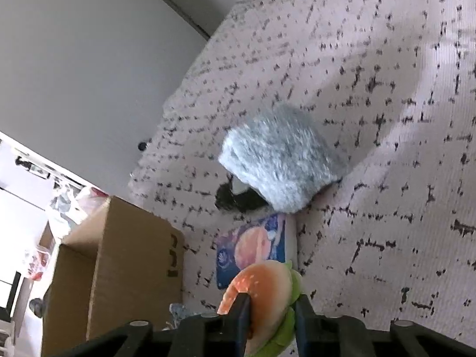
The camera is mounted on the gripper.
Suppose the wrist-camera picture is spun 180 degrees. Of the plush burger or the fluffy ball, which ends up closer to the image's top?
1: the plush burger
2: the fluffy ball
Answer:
1
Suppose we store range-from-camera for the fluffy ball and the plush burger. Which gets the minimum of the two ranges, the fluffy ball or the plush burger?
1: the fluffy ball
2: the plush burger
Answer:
2
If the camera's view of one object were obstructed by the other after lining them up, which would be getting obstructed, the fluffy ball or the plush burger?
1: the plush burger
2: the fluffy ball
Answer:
2
